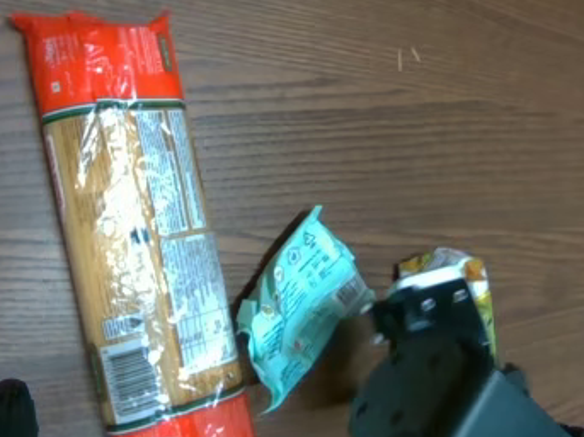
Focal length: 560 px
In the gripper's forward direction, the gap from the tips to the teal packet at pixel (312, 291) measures 24 cm.
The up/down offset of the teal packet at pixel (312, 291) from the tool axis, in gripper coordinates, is 14 cm down.
